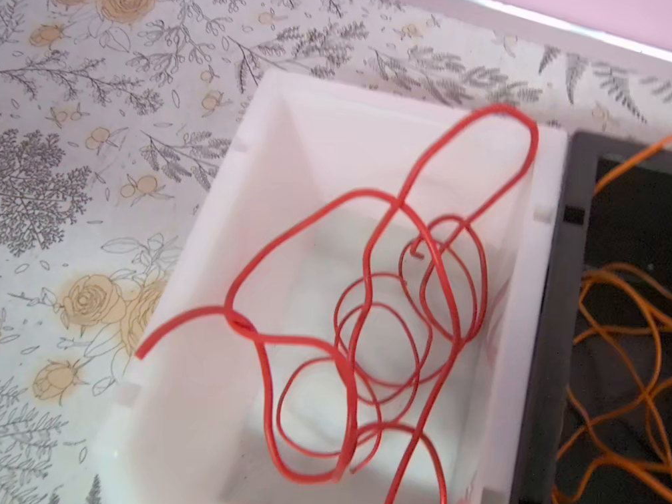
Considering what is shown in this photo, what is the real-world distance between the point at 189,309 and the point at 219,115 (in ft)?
0.540

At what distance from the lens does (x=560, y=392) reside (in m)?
0.122

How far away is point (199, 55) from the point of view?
0.318 m

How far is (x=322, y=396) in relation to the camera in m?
0.212

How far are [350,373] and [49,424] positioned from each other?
14.6cm

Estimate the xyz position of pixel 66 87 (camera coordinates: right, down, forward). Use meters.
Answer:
(-0.163, -0.093, 0.324)

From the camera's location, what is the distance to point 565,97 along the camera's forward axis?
0.259 m

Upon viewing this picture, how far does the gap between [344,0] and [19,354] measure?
27.1 centimetres

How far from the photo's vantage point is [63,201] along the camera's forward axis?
28.7cm

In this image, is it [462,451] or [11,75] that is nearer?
[462,451]

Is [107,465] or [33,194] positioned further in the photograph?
[33,194]

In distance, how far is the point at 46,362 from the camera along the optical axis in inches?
9.74

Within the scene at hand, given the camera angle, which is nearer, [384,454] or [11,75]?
[384,454]

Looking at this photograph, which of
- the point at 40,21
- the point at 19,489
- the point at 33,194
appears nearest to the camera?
the point at 19,489

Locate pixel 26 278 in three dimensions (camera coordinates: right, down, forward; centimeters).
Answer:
(-16.0, 1.5, 27.0)

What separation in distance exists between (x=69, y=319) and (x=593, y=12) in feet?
1.174

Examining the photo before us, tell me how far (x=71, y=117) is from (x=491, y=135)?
0.854 ft

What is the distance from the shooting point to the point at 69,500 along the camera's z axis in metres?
0.217

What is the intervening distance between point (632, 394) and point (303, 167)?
0.179 meters

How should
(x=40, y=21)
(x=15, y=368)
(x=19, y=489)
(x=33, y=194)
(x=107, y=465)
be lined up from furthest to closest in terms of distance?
(x=40, y=21) → (x=33, y=194) → (x=15, y=368) → (x=19, y=489) → (x=107, y=465)

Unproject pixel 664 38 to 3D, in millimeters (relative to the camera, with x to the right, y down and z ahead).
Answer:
(217, -132, 276)

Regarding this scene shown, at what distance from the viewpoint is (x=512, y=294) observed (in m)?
0.138

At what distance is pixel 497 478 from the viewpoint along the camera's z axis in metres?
0.116
